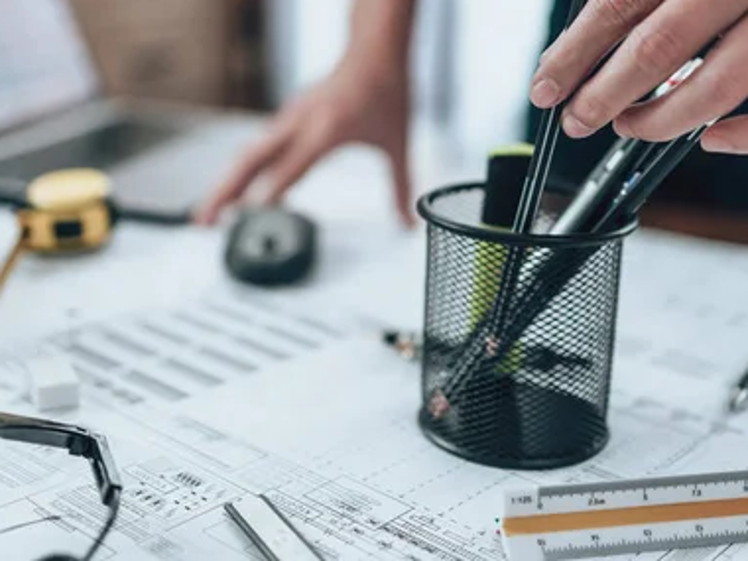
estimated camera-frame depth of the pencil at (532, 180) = 63.7 cm.
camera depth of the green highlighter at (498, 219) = 67.1 cm.
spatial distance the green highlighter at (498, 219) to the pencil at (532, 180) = 3.9 cm.
